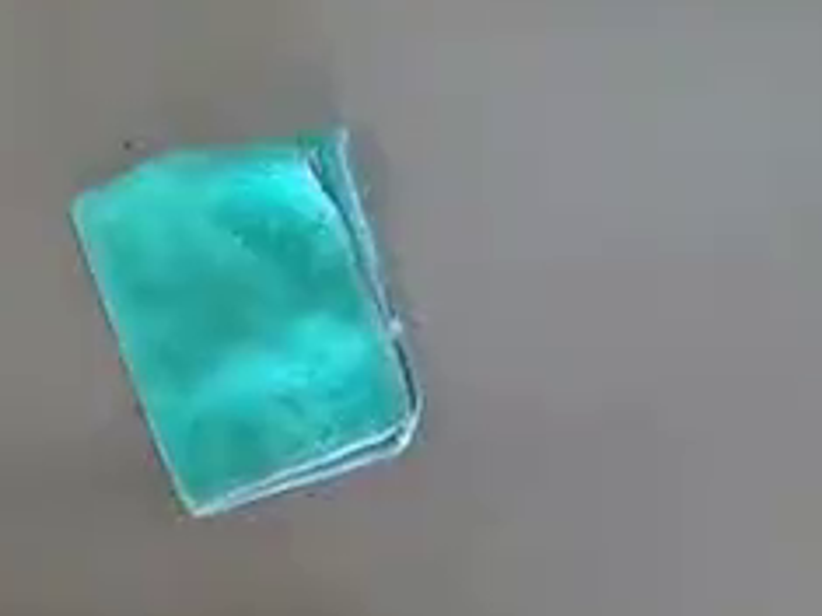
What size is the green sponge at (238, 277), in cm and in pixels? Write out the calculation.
Actual size ~ 14.8 cm
Endpoints: (199, 149), (301, 484)
Apparent size = sqrt((301 - 199)**2 + (484 - 149)**2) = 350 px
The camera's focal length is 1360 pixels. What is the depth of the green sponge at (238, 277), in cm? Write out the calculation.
Distance = focal length * actual size / apparent size = 1360 * 14.8 / 350 = 57.5 cm
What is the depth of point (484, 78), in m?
0.575
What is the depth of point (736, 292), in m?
0.584
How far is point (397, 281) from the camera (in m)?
0.585
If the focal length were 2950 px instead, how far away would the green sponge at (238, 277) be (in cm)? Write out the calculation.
Distance = focal length * actual size / apparent size = 2950 * 14.8 / 350 = 124.7 cm
